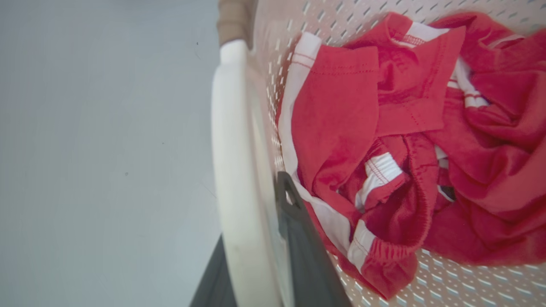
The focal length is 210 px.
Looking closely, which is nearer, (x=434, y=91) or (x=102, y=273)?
(x=434, y=91)

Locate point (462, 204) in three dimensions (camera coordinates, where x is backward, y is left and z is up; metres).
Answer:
(-0.154, -0.145, -0.031)

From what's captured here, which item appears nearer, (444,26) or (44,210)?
(444,26)

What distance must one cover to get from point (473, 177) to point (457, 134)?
0.032 m

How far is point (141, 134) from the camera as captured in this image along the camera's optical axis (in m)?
0.191

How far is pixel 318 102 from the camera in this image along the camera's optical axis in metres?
0.141

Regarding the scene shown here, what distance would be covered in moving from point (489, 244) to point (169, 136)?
0.271 m

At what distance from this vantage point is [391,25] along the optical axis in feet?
0.482

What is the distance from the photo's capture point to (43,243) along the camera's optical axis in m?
0.196

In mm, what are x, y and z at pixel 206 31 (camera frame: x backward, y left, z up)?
(-190, 61, 122)

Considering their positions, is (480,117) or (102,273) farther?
(102,273)

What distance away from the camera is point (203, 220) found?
0.663 feet

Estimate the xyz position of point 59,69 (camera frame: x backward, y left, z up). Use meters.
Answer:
(-0.185, 0.199, 0.089)

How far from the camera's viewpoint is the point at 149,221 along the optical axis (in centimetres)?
19.9

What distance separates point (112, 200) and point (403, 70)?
0.885 ft

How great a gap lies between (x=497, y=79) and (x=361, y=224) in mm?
145

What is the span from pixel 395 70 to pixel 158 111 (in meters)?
0.197

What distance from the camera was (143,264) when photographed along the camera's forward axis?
0.201m

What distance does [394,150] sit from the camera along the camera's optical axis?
0.484 ft

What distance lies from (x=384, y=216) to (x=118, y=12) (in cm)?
28.4

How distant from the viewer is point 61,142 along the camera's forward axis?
0.189m
